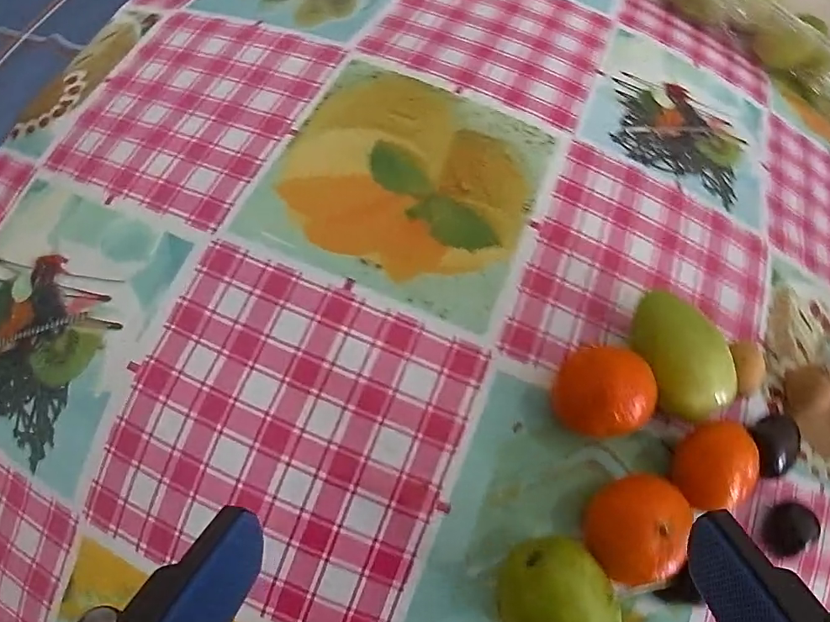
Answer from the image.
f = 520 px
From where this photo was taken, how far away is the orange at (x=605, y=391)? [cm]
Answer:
about 17.1 centimetres
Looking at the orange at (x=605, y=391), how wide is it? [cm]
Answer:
about 3.8 centimetres
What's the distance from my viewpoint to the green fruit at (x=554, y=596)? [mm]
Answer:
about 147 millimetres
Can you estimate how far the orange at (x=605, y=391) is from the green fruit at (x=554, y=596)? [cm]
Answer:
about 7.0 centimetres
